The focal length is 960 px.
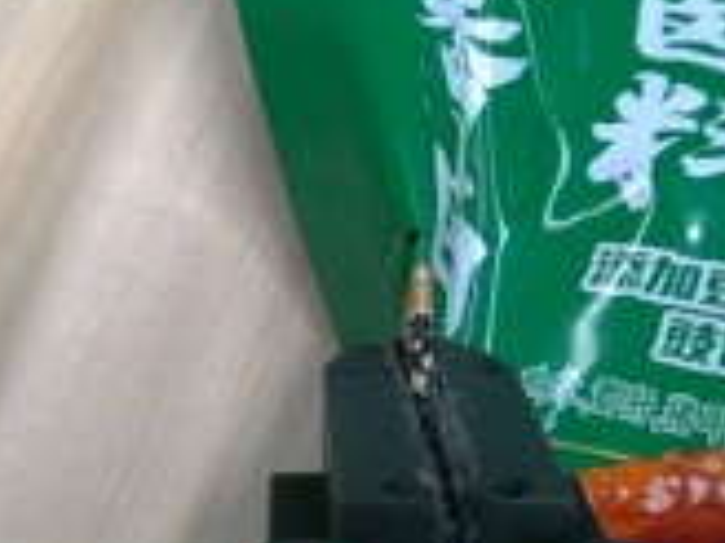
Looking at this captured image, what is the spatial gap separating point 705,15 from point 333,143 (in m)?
0.054

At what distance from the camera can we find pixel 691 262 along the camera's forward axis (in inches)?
4.33

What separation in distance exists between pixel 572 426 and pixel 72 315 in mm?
65

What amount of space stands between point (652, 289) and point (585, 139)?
0.021 meters

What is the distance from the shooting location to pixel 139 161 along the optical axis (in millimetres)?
136

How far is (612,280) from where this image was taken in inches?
4.27

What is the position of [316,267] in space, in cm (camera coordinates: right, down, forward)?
(-0.6, 0.0, 12.0)

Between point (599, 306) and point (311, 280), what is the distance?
0.038 m

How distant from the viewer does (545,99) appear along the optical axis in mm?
121

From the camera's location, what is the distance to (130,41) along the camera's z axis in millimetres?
146

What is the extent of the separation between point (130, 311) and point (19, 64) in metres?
0.044

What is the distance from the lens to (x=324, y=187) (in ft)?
0.368

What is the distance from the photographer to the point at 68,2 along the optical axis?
148 mm

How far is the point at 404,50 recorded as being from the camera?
4.53 inches

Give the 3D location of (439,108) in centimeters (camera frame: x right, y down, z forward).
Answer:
(0.9, -1.9, 11.3)

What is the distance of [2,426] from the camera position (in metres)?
0.116

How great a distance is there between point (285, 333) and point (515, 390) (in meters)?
0.042

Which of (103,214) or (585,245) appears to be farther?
(103,214)

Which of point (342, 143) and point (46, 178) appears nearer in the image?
point (342, 143)

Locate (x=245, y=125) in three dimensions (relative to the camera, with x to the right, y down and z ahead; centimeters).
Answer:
(-1.7, -2.1, 14.0)
